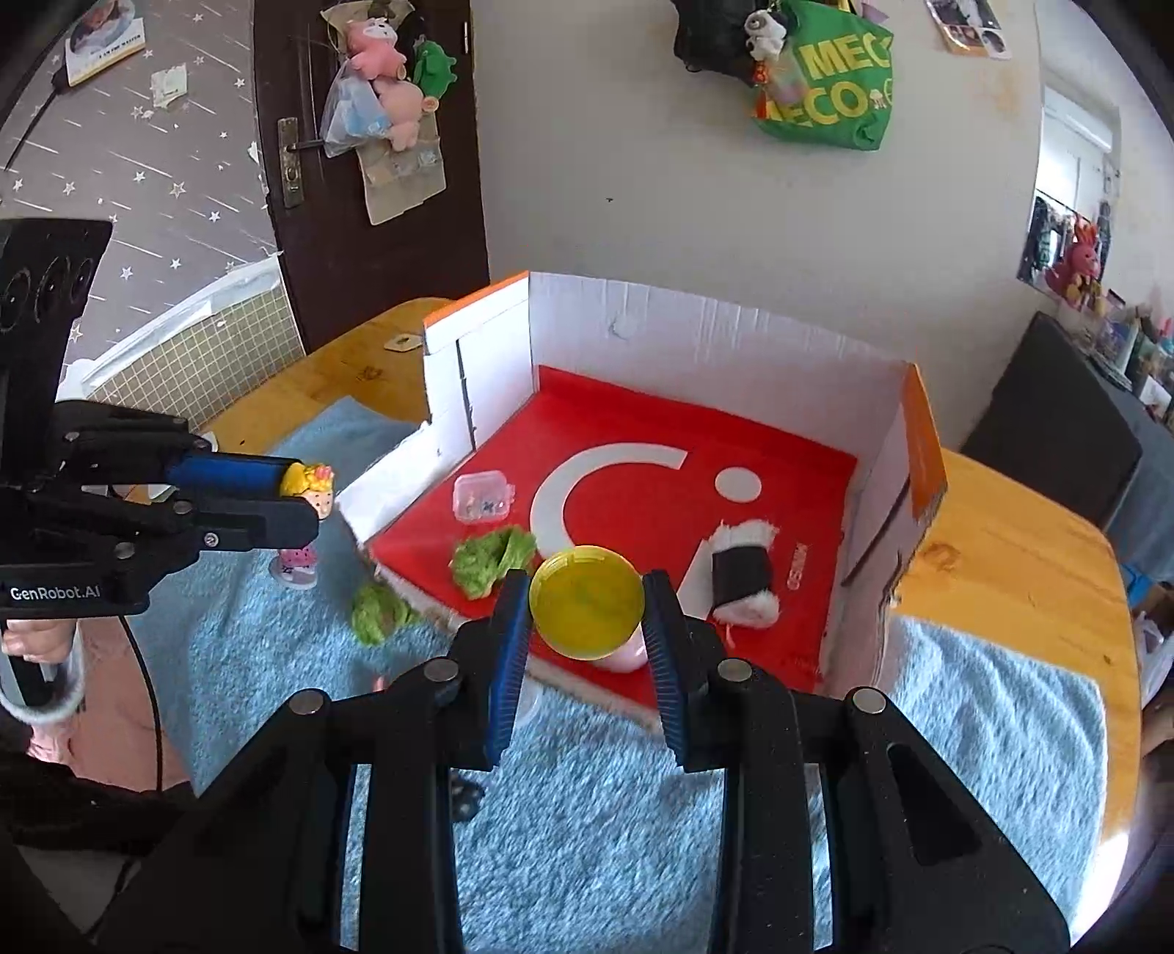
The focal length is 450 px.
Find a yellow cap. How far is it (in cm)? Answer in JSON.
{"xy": [585, 594], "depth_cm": 11.9}
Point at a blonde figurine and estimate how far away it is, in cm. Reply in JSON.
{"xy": [312, 481], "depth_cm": 14.1}
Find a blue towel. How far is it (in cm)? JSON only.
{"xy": [605, 836], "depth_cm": 14.2}
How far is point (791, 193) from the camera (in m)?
0.87
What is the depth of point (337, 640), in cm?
21.2
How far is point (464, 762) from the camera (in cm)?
6.7
